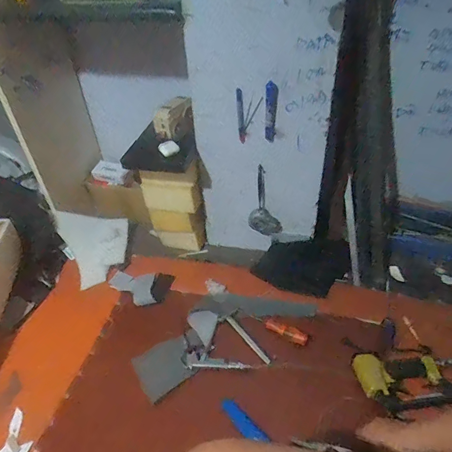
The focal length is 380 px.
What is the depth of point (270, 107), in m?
0.836
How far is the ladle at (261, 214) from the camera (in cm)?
100.4
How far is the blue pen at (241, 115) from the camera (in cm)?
87.1
